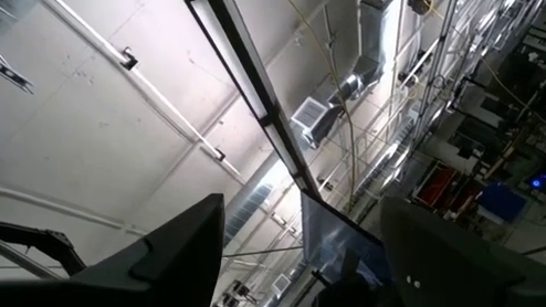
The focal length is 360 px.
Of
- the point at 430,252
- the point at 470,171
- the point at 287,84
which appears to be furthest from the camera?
the point at 470,171

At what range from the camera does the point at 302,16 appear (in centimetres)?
345.4

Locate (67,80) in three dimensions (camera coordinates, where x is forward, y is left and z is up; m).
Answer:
(2.277, 1.316, 0.472)

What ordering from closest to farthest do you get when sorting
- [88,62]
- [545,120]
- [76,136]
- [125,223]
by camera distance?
[88,62]
[76,136]
[125,223]
[545,120]

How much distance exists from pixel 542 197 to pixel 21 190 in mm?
6052

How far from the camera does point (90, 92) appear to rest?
2432 mm

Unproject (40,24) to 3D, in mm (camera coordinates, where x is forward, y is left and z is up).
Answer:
(1998, 1317, 728)

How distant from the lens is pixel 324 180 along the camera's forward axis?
5446 mm

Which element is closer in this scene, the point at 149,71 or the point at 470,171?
the point at 149,71

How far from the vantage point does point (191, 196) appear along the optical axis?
3862 millimetres

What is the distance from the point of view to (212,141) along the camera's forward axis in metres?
3.63

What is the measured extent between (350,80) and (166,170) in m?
2.50

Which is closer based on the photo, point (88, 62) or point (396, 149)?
point (88, 62)

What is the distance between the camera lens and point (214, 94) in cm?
332.9

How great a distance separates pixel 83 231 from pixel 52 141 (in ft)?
3.16

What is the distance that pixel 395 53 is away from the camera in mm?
4571

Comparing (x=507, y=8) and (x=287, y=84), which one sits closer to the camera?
(x=287, y=84)

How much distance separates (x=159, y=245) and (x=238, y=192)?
14.242 feet

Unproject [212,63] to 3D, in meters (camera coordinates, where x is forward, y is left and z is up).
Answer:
(3.108, 0.524, 0.782)

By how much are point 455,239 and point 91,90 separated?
8.933 ft

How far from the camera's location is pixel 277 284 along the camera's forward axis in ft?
18.17

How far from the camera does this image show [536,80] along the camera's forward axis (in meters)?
4.50

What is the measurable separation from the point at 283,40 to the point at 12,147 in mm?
2464
